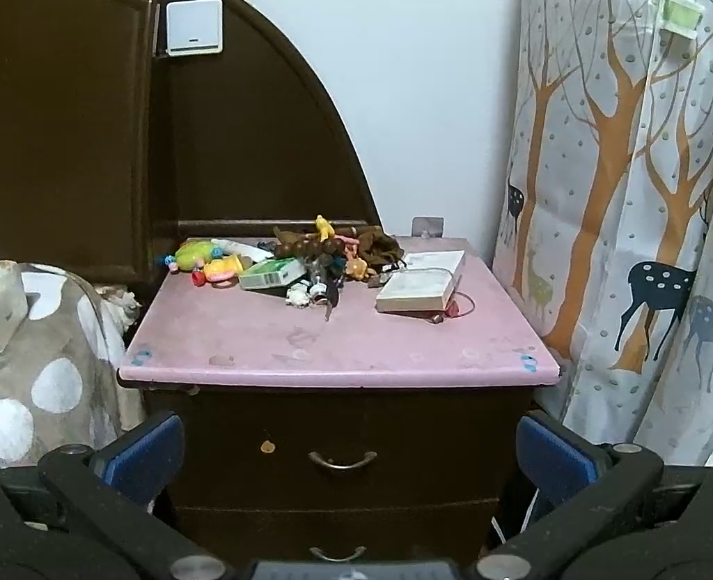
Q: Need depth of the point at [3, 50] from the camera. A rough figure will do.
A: Approximately 0.56 meters.
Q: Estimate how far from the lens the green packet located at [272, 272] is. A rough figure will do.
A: Approximately 0.64 meters.
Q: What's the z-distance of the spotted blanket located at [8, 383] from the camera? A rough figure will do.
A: Approximately 0.42 meters.
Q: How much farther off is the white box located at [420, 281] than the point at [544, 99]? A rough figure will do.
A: Approximately 0.09 meters.
